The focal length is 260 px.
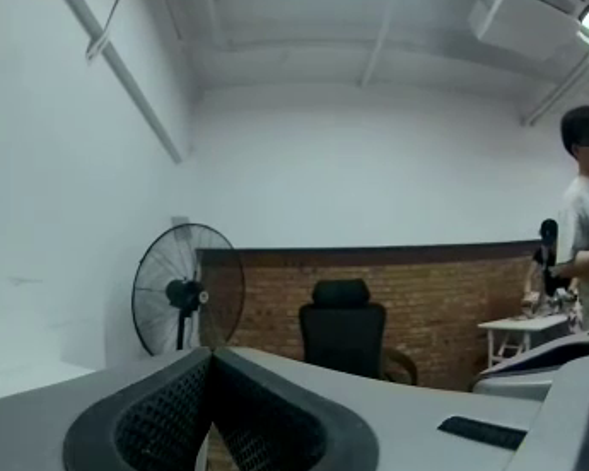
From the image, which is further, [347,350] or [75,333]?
[347,350]

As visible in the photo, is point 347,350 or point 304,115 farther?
point 304,115

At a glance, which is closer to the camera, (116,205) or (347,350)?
(116,205)

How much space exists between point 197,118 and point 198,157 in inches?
19.08

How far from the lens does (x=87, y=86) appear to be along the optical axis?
765 millimetres

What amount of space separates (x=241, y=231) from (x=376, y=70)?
224.7 cm

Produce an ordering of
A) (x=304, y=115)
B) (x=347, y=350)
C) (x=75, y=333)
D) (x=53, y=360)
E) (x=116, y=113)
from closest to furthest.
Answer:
(x=53, y=360) → (x=75, y=333) → (x=116, y=113) → (x=347, y=350) → (x=304, y=115)

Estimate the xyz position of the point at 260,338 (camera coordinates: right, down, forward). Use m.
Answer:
(-0.254, 0.874, 2.124)

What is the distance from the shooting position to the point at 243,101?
8.106ft

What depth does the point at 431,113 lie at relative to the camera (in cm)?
275.6

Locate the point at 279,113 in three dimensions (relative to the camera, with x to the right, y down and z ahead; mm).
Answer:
(-105, -1218, 2479)

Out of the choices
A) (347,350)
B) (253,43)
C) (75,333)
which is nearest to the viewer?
(75,333)

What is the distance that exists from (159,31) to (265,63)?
1.20m

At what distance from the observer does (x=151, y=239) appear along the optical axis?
4.887 ft

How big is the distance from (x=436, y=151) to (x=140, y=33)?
279.0 centimetres

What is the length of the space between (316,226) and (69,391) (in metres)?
2.19

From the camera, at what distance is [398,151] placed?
8.328ft

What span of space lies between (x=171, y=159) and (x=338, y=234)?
5.016 feet

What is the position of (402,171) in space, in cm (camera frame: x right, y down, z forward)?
(102.9, -58.2, 248.1)

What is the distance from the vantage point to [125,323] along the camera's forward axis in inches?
44.37

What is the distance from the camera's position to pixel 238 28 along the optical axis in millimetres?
1900

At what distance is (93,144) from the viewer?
0.84 m

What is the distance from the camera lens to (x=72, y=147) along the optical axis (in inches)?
27.98
